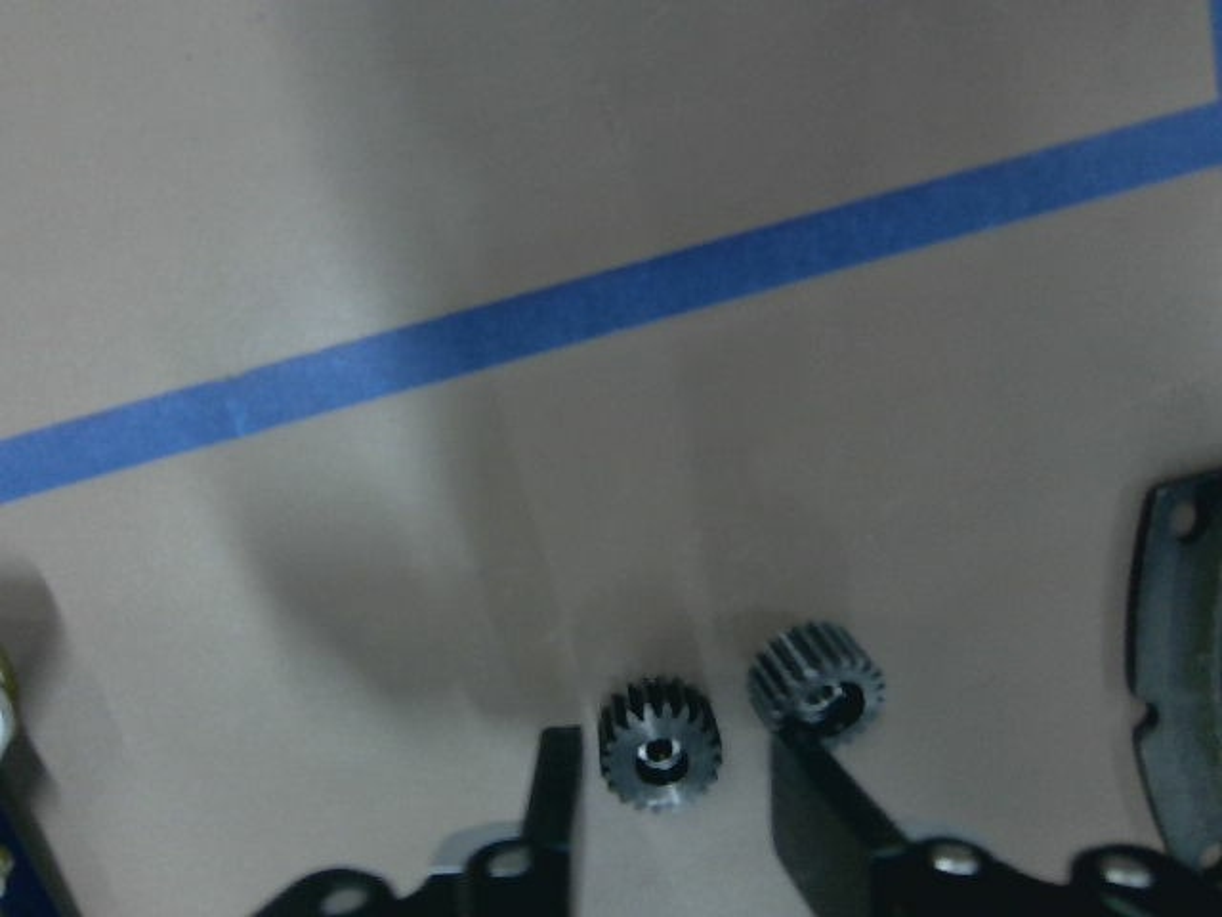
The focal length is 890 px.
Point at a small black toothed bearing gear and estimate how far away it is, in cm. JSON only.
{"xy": [659, 740], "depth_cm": 15.6}
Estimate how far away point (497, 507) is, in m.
0.150
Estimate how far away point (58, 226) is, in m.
0.134
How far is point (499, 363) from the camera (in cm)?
14.4
